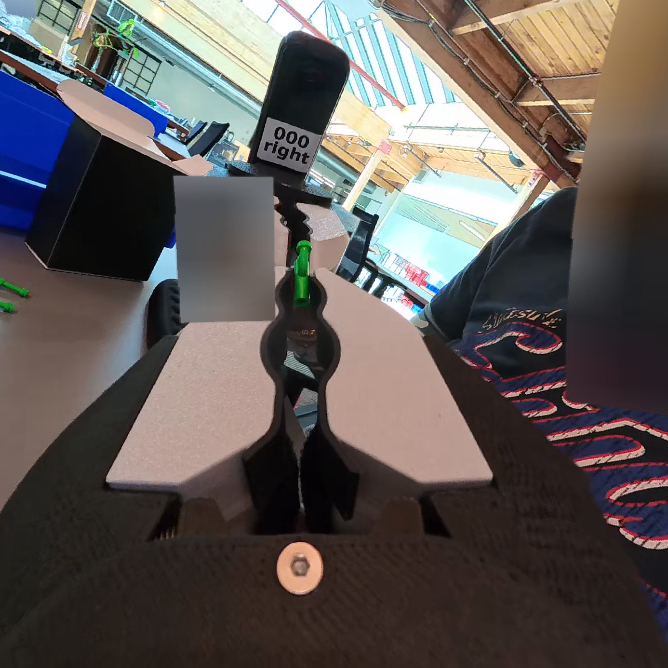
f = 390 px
Input: How far into the scene is the spot at [309, 237], counting from the camera? In mm, please.
Output: roughly 167 mm
Input: What's the distance to the spot at [204, 143] from the camera position? In mm, please.
Output: roughly 2014 mm
Input: ok so the spot at [272, 355] and the spot at [295, 198], which one is further away from the camera in this shot
Output: the spot at [295, 198]
Input: depth of the spot at [447, 391]
In mm, please.
Output: roughly 83 mm
Input: Which is at less depth: the spot at [572, 51] or the spot at [545, 219]?
Output: the spot at [545, 219]
Input: Determine the distance from the spot at [572, 51] to the spot at [309, 237]. In mm, please.
Output: roughly 4934 mm
